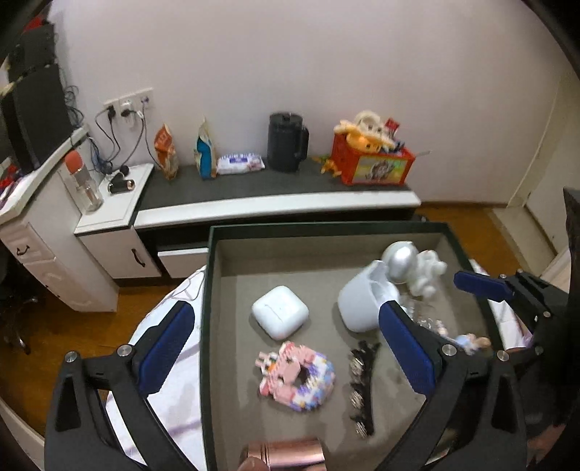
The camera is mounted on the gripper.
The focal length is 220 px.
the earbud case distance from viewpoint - 184 millimeters
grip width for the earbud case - 42 millimeters
